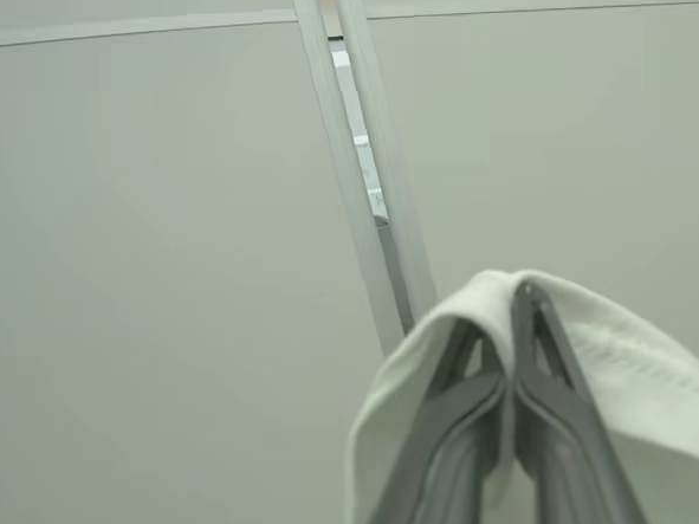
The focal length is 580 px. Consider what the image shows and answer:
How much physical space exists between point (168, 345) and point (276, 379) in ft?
0.415

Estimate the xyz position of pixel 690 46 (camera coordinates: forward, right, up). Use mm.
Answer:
(879, 572, 373)

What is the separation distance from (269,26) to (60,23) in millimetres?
243

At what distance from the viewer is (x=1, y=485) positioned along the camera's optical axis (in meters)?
0.687

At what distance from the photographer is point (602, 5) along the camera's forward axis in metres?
0.874

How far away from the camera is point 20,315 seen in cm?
72.2

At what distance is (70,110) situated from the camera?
2.526ft

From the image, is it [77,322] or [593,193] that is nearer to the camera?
[77,322]

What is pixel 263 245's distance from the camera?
0.759m

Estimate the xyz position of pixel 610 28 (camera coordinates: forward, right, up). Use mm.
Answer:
(867, 418, 382)

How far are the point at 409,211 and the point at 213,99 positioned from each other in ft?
0.927

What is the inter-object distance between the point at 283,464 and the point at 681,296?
2.040 feet

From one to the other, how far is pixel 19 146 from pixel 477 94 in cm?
57.3

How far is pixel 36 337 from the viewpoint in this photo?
2.358 feet

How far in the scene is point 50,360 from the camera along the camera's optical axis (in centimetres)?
71.5

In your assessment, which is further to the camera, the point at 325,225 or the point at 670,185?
the point at 670,185

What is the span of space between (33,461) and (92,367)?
0.368 feet

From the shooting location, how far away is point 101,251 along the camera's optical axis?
743mm

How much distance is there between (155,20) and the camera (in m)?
0.801

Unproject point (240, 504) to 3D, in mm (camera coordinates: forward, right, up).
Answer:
(701, -121, -279)
